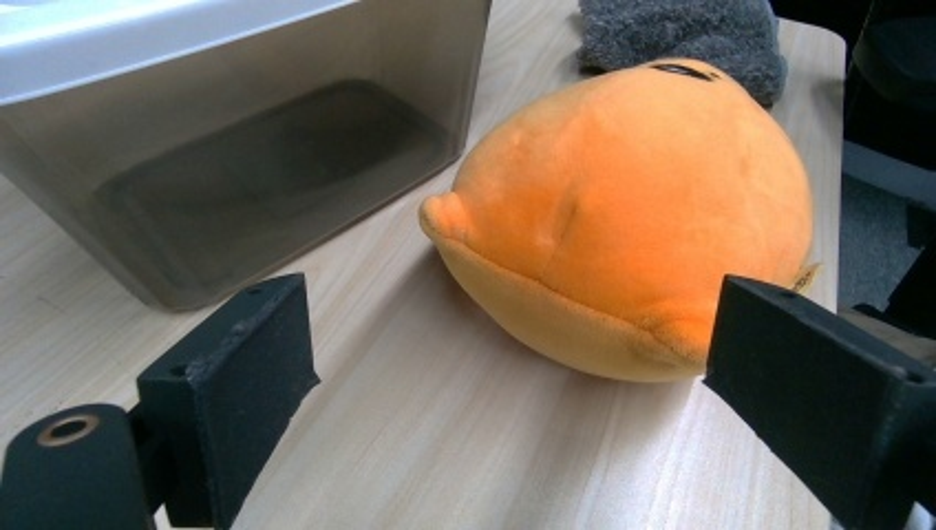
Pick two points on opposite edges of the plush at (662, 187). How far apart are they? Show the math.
Physical size ≈ 12.1 cm
Endpoints: (511, 332), (754, 100)
Size in pixels = √((754 - 511)² + (332 - 100)²) = 336 px
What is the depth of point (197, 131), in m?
0.164
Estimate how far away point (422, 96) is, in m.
0.233
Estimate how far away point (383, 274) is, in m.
0.236
